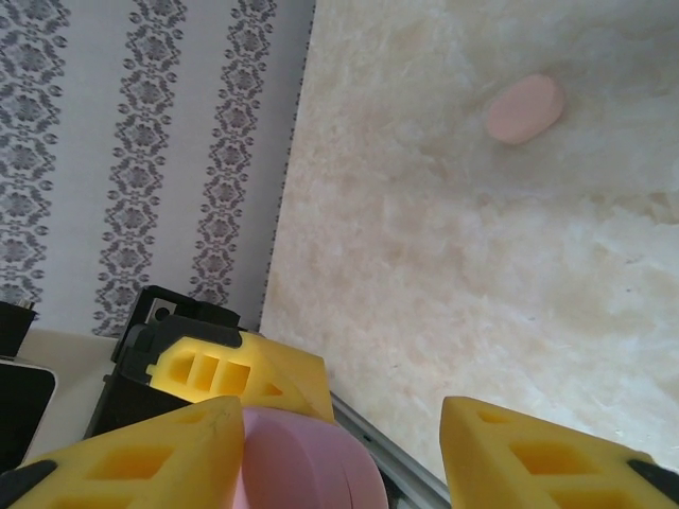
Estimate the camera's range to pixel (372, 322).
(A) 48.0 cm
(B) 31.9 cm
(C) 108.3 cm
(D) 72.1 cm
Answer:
(A)
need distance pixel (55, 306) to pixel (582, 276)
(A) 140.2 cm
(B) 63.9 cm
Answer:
(B)
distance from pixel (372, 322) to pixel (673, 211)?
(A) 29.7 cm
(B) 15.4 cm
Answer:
(A)
